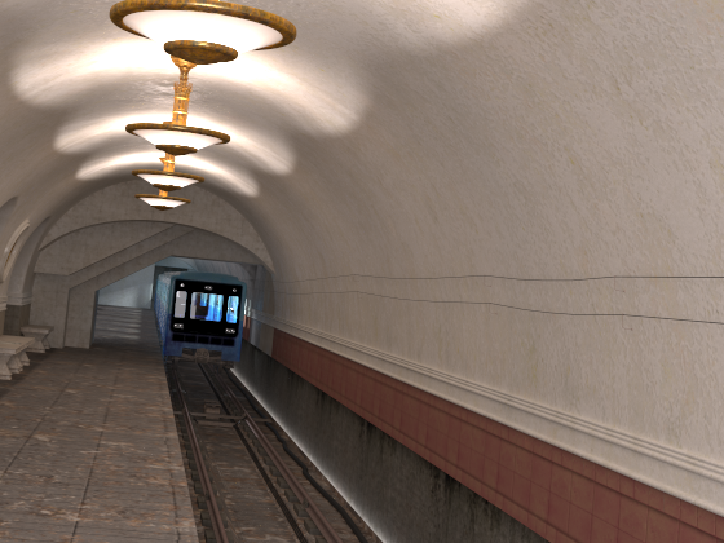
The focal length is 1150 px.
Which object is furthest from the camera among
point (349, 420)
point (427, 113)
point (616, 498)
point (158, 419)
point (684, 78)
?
point (349, 420)

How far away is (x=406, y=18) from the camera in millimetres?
7390

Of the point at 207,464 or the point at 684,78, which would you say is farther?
the point at 207,464

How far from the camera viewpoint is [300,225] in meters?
18.8

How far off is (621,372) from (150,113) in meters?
8.85

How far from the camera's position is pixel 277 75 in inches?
423

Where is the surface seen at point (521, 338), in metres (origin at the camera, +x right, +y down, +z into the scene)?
(1.25, 0.52, 9.21)

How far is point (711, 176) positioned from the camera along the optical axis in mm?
5650

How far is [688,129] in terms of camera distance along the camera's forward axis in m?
5.62

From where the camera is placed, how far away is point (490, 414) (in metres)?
9.94

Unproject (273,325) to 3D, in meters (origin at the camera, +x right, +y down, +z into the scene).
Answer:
(-2.04, 1.23, 26.31)

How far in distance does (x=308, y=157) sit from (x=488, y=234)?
495 cm

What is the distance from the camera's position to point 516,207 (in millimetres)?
8491

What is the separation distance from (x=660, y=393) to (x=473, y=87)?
2309 millimetres

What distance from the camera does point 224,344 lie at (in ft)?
105

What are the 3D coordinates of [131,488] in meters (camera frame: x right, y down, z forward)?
(-2.06, 1.93, 10.20)

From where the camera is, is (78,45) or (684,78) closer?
(684,78)

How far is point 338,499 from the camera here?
16.6 metres

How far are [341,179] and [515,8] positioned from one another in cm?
736

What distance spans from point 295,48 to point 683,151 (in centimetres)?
442

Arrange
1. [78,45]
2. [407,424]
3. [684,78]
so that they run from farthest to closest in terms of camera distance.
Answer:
[407,424], [78,45], [684,78]

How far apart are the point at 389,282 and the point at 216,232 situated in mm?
11971

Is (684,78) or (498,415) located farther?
(498,415)
